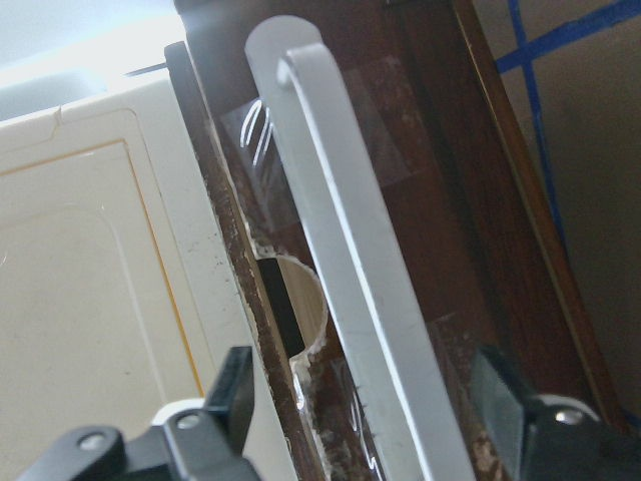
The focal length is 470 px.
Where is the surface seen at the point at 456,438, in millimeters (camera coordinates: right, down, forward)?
(39, 62, 144)

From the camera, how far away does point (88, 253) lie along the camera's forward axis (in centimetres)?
28.7

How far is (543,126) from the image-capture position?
0.288 m

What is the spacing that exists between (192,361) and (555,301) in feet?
0.761

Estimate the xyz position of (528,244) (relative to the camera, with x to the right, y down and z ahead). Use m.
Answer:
(0.130, 0.003, 0.304)

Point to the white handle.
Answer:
(350, 262)

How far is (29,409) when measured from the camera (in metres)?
0.276

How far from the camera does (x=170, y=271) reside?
289 mm

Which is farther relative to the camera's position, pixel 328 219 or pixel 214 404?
pixel 328 219

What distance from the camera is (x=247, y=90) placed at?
18.5 cm

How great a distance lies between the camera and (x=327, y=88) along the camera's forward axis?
0.147 meters

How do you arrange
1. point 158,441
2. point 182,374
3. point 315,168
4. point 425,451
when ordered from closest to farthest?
point 158,441
point 425,451
point 315,168
point 182,374

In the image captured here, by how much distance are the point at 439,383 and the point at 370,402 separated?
0.102 ft

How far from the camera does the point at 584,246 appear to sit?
28.8 centimetres

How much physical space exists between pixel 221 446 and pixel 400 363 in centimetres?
6.9

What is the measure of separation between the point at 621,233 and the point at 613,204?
0.017 meters

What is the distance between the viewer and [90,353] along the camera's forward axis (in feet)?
0.924

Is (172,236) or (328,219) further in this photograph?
(172,236)
